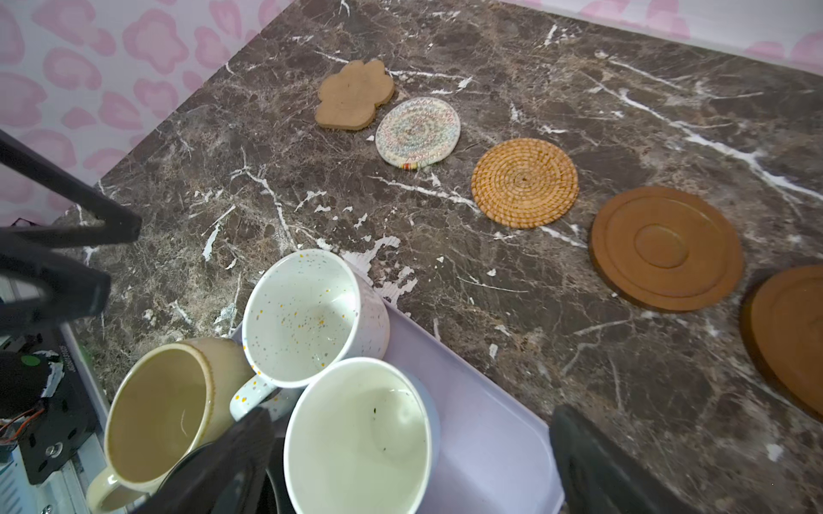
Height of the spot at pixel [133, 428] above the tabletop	2.9 inches
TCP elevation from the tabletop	6.7 inches
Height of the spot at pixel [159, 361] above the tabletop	3.4 inches
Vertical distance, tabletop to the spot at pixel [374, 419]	0.0 inches
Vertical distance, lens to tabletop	10.8 inches
